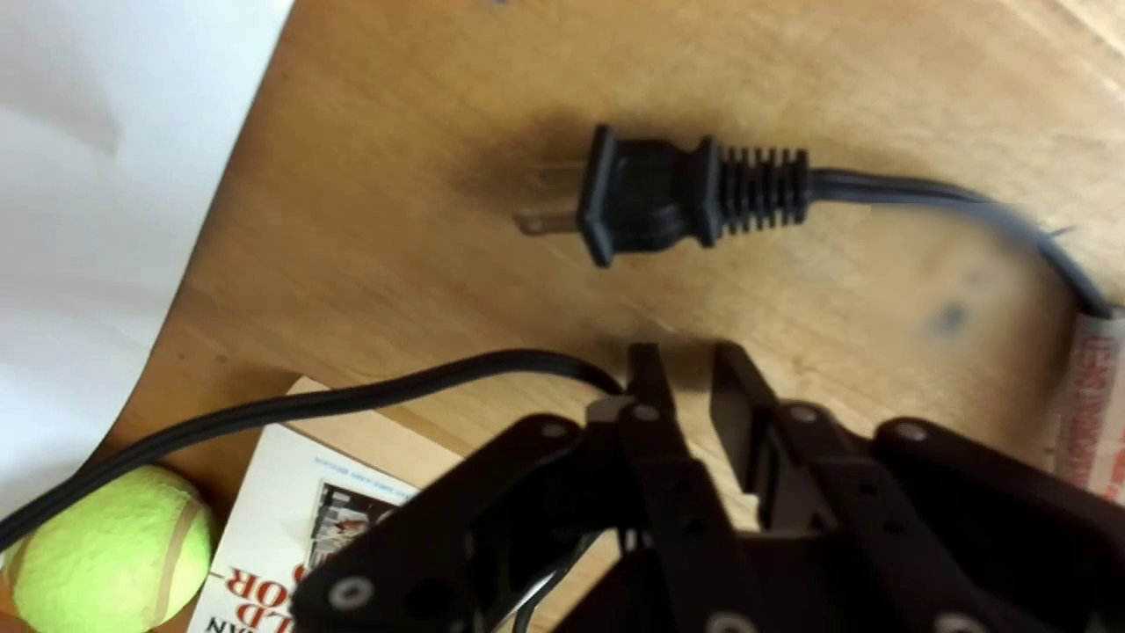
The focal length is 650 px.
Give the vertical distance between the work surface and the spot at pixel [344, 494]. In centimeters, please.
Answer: 1.9 cm
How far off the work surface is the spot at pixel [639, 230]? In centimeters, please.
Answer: 2.3 cm
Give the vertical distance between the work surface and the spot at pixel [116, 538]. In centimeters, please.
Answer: 4.0 cm
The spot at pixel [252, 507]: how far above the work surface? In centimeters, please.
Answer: 2.1 cm
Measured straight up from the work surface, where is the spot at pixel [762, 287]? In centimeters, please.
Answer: 0.0 cm
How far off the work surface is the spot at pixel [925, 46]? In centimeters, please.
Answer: 0.0 cm
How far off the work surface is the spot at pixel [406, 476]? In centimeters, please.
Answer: 1.5 cm
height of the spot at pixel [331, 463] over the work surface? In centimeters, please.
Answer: 1.9 cm
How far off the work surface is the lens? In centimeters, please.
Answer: 13.6 cm
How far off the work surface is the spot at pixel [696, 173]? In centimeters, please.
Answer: 1.8 cm
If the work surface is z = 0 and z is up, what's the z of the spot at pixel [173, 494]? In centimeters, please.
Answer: 1.8 cm
